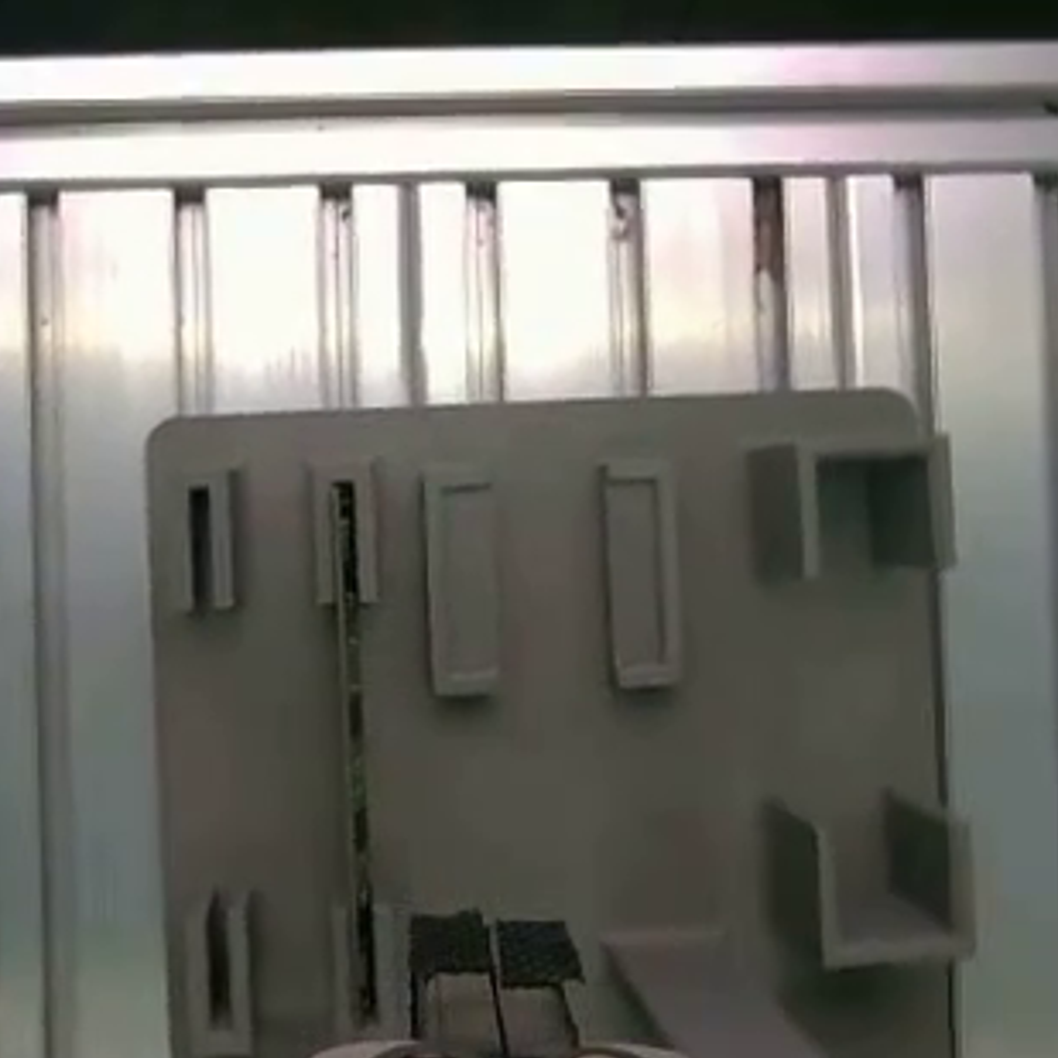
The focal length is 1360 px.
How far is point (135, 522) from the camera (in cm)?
36.5
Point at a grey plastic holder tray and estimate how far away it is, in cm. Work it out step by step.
Position in the image: (641, 652)
Edge pixels: (163, 770), (936, 739)
Apparent span = √((936 - 163)² + (770 - 739)²) = 774 px
Real span ≈ 20.6 cm
Distance = focal length × real span / apparent span = 1360 × 20.6 / 774 = 36.2 cm
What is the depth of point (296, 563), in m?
0.36
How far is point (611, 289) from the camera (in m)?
0.37
